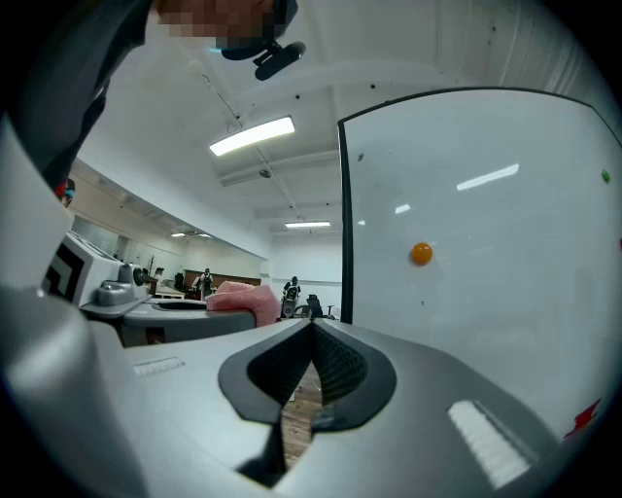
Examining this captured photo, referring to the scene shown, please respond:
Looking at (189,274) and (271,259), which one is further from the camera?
(189,274)

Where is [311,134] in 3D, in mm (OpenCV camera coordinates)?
(-45, -1938, 2166)

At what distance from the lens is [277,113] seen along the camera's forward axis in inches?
71.02

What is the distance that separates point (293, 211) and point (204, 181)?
2.468 m

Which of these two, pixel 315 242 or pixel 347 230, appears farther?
pixel 315 242

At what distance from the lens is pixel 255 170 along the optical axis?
2.765 metres

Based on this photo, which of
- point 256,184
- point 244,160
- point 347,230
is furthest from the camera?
point 256,184

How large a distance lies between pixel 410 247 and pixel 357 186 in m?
0.169

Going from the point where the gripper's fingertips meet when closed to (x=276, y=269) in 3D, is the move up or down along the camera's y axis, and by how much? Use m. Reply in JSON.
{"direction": "down", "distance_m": 0.756}

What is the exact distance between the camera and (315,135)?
2.185 meters

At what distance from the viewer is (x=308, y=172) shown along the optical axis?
2.871m

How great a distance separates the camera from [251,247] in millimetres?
4345

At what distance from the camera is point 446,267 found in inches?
6.77

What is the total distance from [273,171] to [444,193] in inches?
125.04

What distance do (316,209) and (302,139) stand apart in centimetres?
202.0

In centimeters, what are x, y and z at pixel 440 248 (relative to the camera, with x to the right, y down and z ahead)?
(19.2, 0.2, 18.3)

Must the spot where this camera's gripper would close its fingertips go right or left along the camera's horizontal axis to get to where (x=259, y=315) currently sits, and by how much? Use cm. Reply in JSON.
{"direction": "left", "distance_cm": 4.5}

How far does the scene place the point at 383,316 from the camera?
207 mm

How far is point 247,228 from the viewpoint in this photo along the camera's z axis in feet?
13.604

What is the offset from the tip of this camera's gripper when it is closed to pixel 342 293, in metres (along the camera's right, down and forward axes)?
(0.057, 0.028, 0.144)

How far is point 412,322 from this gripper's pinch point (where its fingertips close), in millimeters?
180

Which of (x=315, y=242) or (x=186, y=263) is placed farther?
(x=186, y=263)

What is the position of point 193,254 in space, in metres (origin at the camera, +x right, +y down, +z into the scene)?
(-6.212, 0.355, 6.367)

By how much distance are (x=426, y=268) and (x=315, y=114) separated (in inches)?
104.83

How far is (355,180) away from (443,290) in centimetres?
26.8

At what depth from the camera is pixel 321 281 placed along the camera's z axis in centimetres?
468.9

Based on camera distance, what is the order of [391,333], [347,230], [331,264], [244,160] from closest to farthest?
[391,333]
[347,230]
[244,160]
[331,264]
